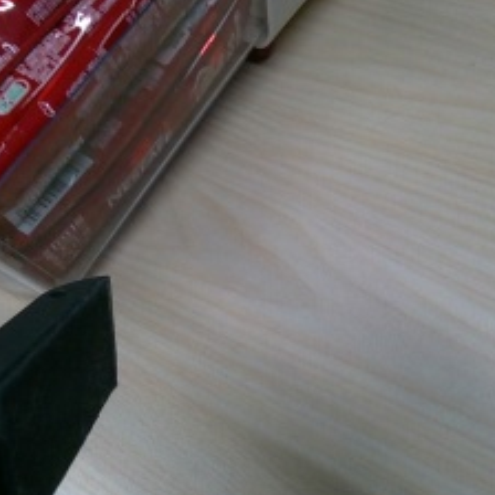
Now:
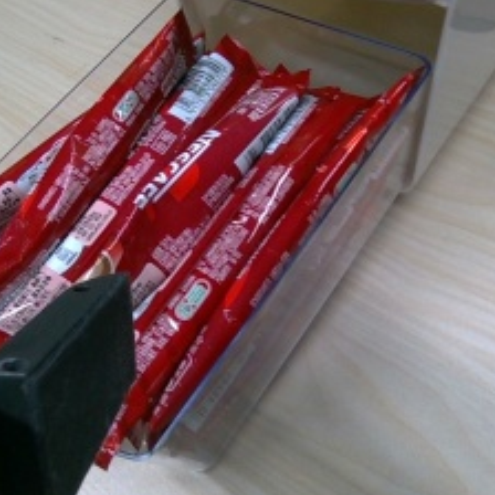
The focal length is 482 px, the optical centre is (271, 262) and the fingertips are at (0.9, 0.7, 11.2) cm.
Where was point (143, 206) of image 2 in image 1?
out of view
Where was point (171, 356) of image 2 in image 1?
out of view
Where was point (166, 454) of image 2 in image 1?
out of view
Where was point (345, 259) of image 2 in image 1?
[197, 97]
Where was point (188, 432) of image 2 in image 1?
[20, 234]
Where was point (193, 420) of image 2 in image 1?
[22, 222]
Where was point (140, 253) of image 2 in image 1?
out of view
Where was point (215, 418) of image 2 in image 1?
[57, 234]
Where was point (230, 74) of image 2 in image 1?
out of view
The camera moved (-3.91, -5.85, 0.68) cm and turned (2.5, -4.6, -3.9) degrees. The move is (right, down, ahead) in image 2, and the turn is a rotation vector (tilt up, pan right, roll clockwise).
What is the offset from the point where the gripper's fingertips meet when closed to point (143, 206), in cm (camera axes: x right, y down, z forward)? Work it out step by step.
Match in image 1: out of view, so can't triangulate
Depth by eye ~ 15.2 cm
Right of the camera = (x - centre x) * depth / focal length = (143 - 271) * 15.2 / 482 = -4.0 cm
Down from the camera = (y - centre y) * depth / focal length = (206 - 262) * 15.2 / 482 = -1.8 cm
From the fingertips = (right, down, depth) - fingertips = (-4.0, -1.8, 15.2) - (0.9, 0.7, 11.2) = (-4.9, -2.5, 4.0) cm
Between the fingers? no
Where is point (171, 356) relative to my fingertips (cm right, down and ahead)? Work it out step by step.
Match in image 1: out of view, so can't triangulate
Depth by eye ~ 13.6 cm
Right of the camera = (x - centre x) * depth / focal length = (171 - 271) * 13.6 / 482 = -2.8 cm
Down from the camera = (y - centre y) * depth / focal length = (356 - 262) * 13.6 / 482 = 2.7 cm
From the fingertips = (right, down, depth) - fingertips = (-2.8, 2.7, 13.6) - (0.9, 0.7, 11.2) = (-3.7, 2.0, 2.4) cm
Between the fingers? no
